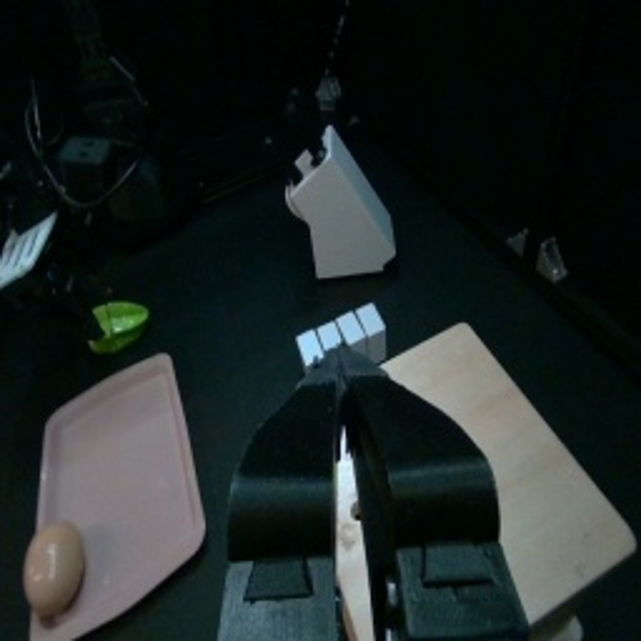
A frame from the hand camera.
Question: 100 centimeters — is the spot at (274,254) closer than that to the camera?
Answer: Yes

